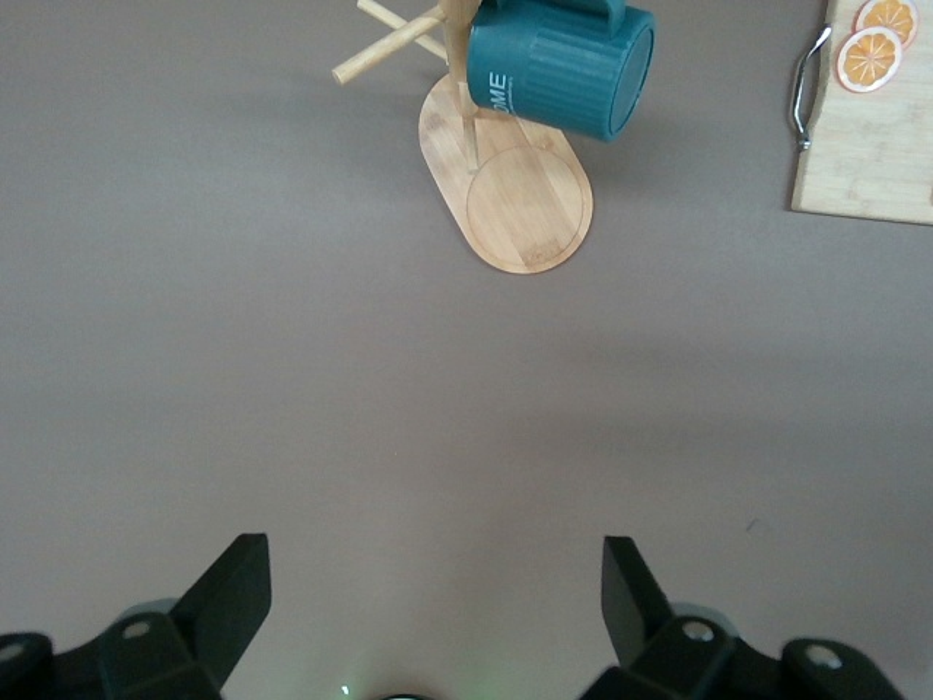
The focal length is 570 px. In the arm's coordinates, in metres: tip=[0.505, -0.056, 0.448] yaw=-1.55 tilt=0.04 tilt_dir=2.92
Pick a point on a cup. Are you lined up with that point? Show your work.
Cup: pixel (561, 66)
Going straight down, the gripper lands at: (465, 361)
Offset right in the image ~ 0.066 m
Offset up in the image ~ 0.211 m
Image right, in the arm's axes = (cos(yaw), sin(yaw)) = (cos(-1.55), sin(-1.55)) = (0.021, -1.000)
Image up, in the arm's axes = (-sin(yaw), cos(yaw)) = (1.000, 0.021)
Move = offset right * image right + offset up * image up = 0.066 * (0.021, -1.000) + 0.211 * (1.000, 0.021) = (0.212, -0.062) m
Goal = tip + move = (0.505, -0.056) + (0.212, -0.062) = (0.717, -0.118) m
Length of the move = sqrt(0.212**2 + (-0.062)**2) = 0.221 m
Lined up (within 0.02 m)? 0.221 >= 0.02, so no
